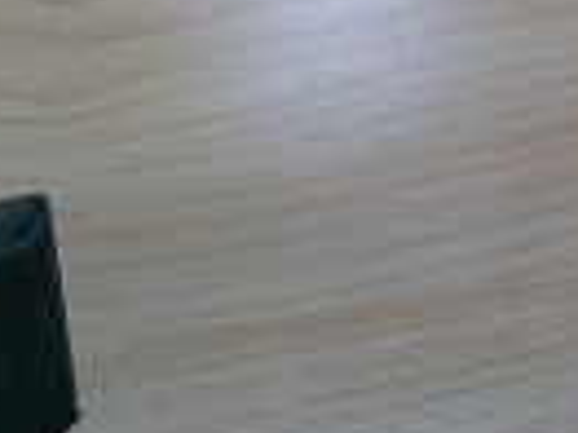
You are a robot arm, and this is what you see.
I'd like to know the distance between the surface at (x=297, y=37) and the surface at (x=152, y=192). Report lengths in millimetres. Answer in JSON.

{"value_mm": 44}

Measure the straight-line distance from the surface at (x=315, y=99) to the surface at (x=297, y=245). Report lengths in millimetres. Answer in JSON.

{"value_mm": 32}

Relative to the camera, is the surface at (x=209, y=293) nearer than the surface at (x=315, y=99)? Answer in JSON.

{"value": true}

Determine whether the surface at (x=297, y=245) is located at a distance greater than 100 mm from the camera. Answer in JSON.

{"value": true}

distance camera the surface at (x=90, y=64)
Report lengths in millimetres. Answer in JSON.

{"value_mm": 168}

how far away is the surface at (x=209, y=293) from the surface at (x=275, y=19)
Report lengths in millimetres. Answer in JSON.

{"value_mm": 62}

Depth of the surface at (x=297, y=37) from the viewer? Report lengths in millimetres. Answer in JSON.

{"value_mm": 175}

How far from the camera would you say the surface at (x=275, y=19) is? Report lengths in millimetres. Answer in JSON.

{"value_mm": 179}

